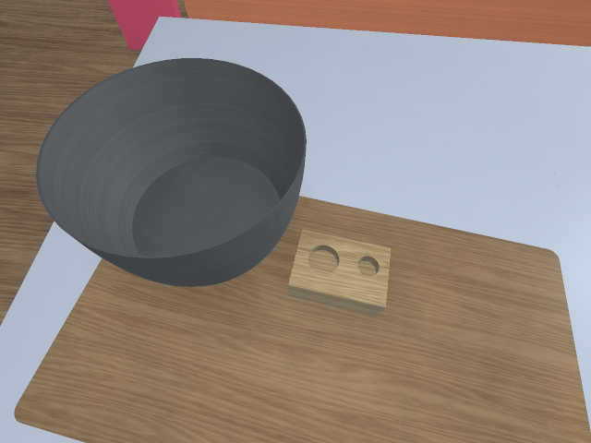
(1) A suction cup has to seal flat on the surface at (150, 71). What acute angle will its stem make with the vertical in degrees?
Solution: about 90°
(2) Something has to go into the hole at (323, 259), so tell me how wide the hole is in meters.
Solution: about 0.025 meters
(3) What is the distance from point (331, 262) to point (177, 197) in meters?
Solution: about 0.159 meters
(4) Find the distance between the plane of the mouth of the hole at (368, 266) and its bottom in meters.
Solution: about 0.010 meters
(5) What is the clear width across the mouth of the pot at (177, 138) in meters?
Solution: about 0.169 meters
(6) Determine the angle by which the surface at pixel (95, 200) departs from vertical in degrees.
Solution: about 11°
